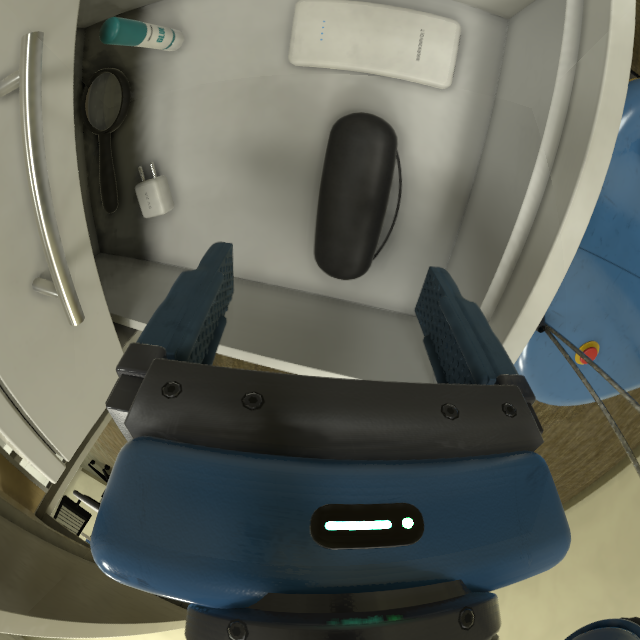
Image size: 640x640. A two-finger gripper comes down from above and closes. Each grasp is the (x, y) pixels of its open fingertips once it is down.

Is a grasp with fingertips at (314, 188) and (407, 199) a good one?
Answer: Yes

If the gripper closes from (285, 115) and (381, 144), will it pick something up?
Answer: No

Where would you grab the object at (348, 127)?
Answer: [[312, 188], [408, 207]]

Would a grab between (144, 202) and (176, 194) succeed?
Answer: Yes

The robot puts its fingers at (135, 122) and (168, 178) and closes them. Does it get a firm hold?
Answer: No

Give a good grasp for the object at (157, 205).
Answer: [[140, 167], [180, 221]]

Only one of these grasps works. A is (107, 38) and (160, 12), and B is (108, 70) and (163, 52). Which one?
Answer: A

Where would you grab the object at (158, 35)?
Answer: [[124, 56], [141, 9]]

